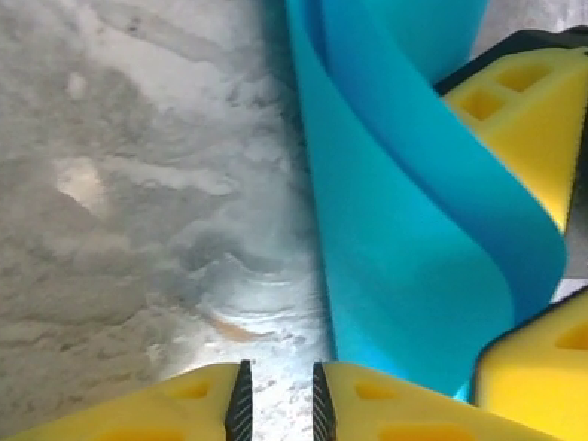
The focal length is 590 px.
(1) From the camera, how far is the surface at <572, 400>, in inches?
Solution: roughly 3.2 in
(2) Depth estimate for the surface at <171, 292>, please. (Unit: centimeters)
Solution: roughly 9.1 cm
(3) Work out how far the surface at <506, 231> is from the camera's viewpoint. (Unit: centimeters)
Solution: roughly 9.2 cm
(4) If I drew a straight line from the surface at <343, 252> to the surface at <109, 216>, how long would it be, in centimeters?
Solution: roughly 4.6 cm
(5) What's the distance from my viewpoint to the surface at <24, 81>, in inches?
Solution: roughly 2.3 in
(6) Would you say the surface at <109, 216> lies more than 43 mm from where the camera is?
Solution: yes
